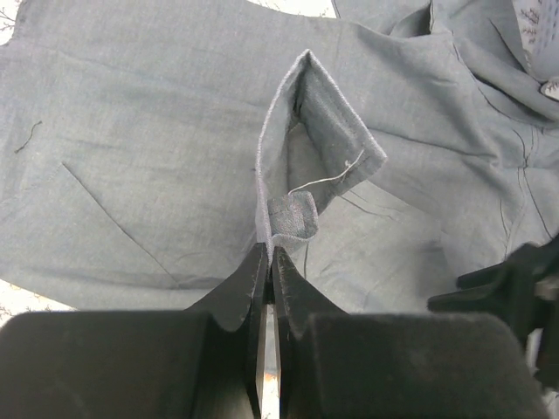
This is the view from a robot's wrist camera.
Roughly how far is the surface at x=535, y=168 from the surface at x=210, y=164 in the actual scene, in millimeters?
320 millimeters.
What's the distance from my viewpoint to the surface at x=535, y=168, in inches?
13.1 inches.
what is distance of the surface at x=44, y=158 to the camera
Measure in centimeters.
33.2 centimeters.
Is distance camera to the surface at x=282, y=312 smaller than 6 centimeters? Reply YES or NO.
NO.
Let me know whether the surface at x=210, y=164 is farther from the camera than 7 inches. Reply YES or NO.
YES.
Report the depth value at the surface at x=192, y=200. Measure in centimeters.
33.2 centimeters.
